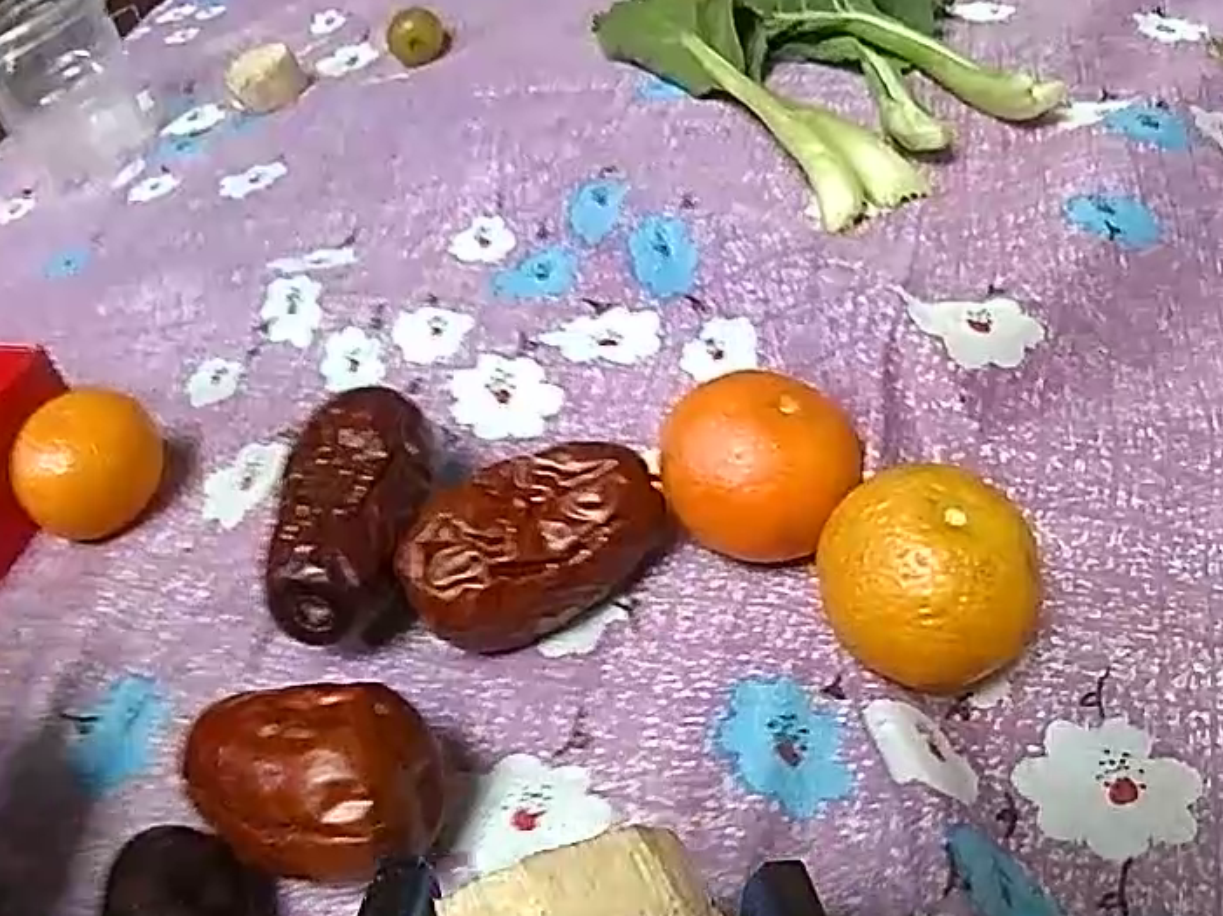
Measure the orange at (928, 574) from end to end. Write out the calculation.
True size ≈ 3.2 cm
Edge pixels: (928, 464), (928, 691)
Apparent size = 691 - 464 = 227 px
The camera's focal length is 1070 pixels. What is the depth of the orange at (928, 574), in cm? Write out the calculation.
Distance = focal length * true size / apparent size = 1070 * 3.2 / 227 = 15.1 cm
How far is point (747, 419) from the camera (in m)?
0.165
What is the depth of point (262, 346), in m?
0.268
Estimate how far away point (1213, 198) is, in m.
0.211
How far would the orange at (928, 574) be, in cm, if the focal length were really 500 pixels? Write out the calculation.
Distance = focal length * true size / apparent size = 500 * 3.2 / 227 = 7.0 cm
